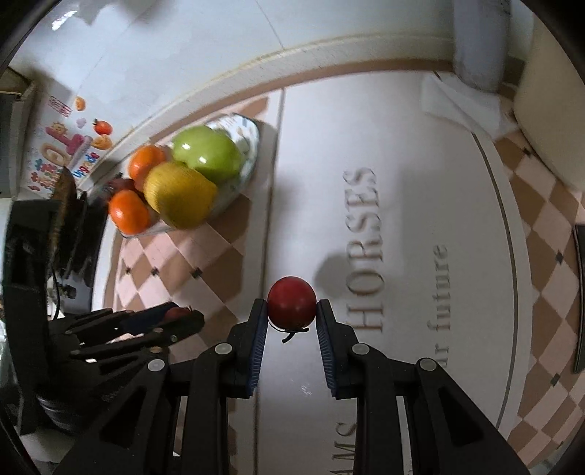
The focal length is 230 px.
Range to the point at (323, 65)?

Approx. 257 mm

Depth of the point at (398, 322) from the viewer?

Approx. 149 mm

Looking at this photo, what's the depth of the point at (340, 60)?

Approx. 243 mm

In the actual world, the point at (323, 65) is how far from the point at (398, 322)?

Approx. 349 mm

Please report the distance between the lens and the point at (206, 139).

Approx. 203 mm

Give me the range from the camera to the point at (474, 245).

Approx. 139 mm

